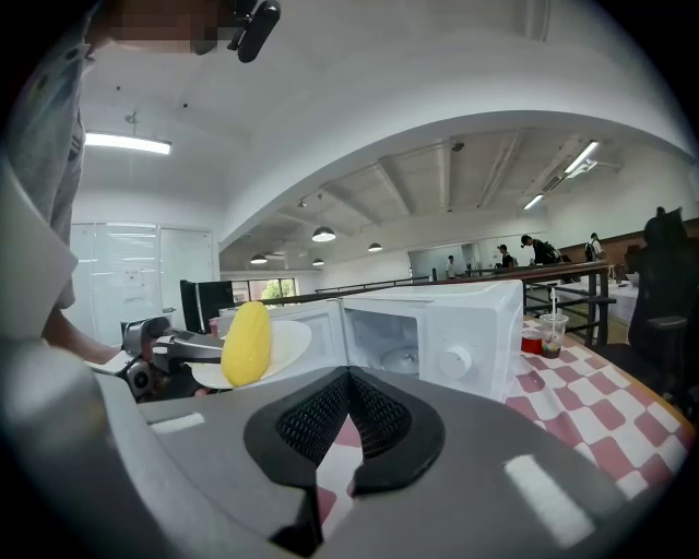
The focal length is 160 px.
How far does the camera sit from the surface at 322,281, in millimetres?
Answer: The depth is 5392 millimetres.
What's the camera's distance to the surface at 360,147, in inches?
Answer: Roughly 45.5 inches.
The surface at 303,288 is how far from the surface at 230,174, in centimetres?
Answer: Roughly 381.7 centimetres.
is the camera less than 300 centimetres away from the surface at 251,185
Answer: Yes.
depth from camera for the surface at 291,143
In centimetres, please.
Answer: Roughly 158.8 centimetres from the viewpoint.
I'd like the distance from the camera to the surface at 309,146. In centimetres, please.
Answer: The surface at 309,146 sits about 144.7 centimetres away.
